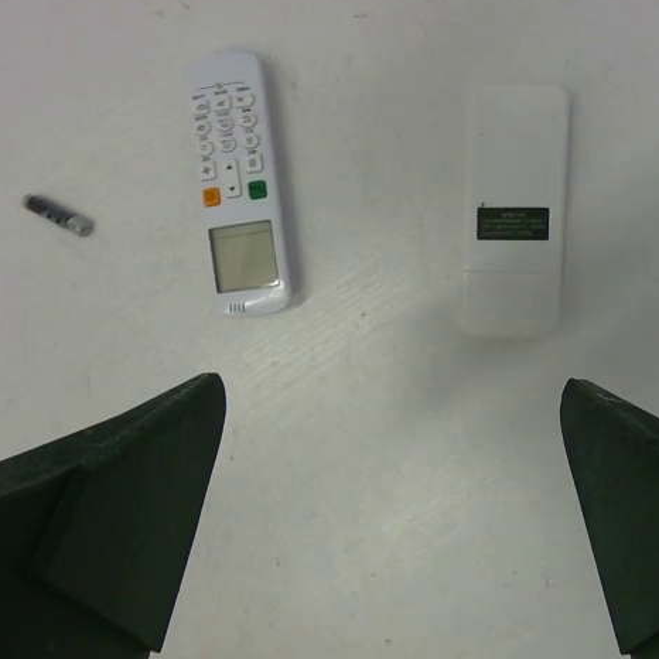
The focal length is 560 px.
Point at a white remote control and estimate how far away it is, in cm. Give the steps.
Location: (226, 92)
Endpoints: (222, 51), (254, 313)
Apparent span = sqrt((254 - 222)^2 + (313 - 51)^2) = 264 px
Actual span: about 14.4 cm
Depth = focal length * actual span / apparent span = 560 * 14.4 / 264 = 30.5 cm
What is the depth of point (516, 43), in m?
0.302
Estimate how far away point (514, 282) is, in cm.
29.4
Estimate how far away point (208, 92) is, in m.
0.300
